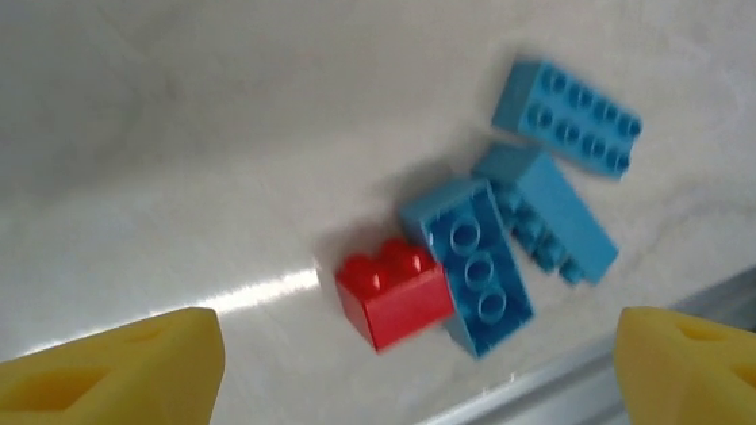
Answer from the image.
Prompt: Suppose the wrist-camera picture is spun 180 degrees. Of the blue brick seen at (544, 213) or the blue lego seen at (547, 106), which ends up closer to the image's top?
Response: The blue brick

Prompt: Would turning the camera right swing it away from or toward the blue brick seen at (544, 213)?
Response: Toward

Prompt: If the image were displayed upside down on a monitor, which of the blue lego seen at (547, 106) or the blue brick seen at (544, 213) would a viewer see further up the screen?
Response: The blue brick

